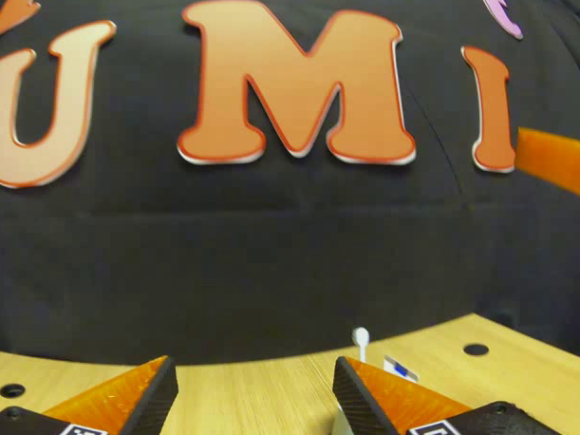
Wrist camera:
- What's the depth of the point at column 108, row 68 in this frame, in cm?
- 28 cm
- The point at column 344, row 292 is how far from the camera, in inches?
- 16 in
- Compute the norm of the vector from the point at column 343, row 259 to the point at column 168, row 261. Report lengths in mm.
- 223 mm
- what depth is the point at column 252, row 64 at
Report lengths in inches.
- 13 in
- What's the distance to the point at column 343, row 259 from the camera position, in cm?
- 39 cm
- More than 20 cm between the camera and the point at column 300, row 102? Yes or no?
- yes
